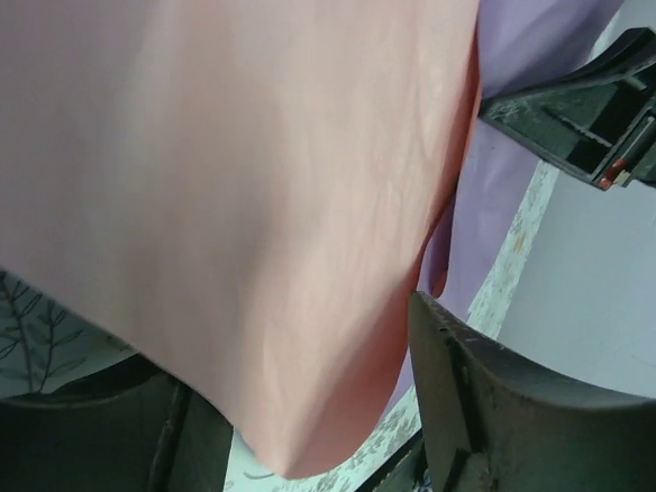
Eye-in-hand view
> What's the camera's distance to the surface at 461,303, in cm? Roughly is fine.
about 39 cm
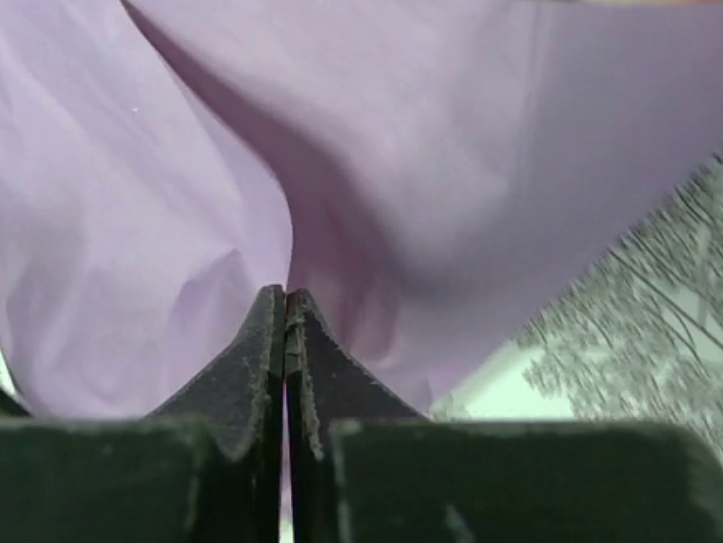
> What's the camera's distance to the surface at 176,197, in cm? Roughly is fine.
about 18 cm
